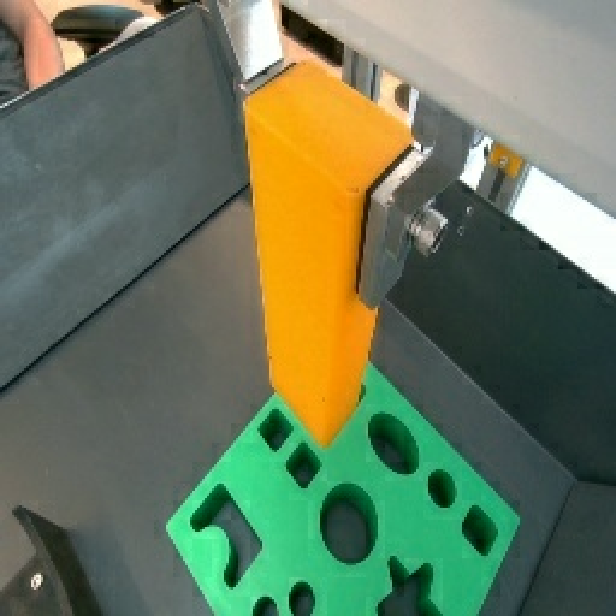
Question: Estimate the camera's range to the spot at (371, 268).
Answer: 0.122 m.

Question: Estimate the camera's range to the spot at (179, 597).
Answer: 0.353 m.

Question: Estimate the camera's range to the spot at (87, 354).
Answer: 0.470 m.

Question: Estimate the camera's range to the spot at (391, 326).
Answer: 0.480 m.

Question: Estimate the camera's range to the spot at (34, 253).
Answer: 0.461 m.

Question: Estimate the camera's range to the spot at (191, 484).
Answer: 0.398 m.

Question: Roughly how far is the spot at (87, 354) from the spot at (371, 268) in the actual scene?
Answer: 0.457 m.

